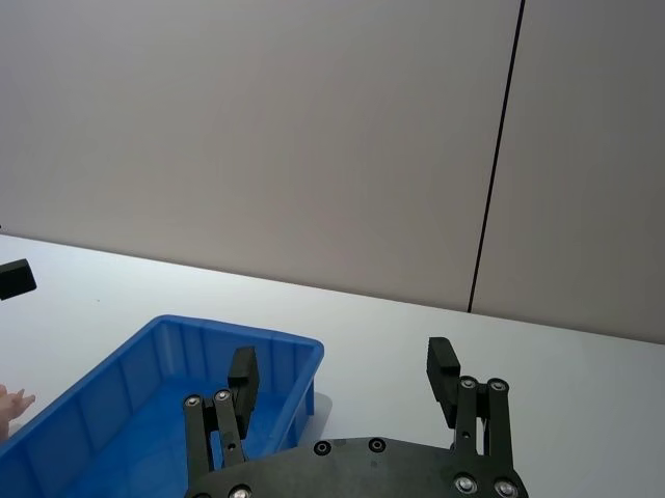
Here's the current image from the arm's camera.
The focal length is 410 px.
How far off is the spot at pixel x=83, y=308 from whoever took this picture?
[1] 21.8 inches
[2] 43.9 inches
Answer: 1
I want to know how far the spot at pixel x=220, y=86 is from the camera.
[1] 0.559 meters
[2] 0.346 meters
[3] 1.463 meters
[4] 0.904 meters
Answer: 1
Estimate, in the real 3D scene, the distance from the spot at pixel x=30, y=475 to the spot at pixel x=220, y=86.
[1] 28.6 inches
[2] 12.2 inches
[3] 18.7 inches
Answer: 3
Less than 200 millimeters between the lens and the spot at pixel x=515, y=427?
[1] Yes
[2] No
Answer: 2
